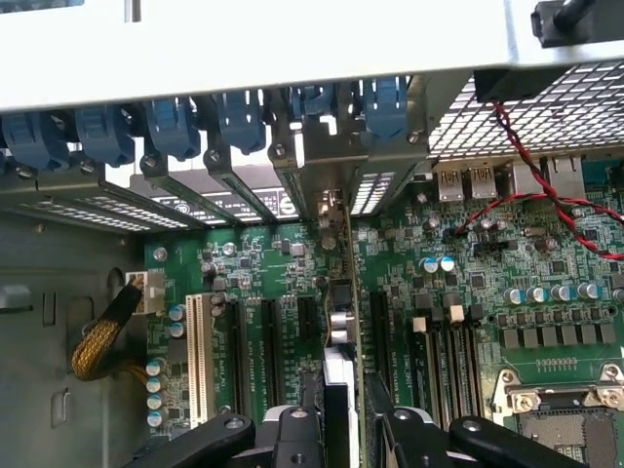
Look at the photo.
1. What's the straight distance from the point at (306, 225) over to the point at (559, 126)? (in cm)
13.2
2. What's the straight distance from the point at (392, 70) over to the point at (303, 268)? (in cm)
15.8
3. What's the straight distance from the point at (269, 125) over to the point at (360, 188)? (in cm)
4.9
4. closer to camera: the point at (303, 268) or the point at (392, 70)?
point at (392, 70)
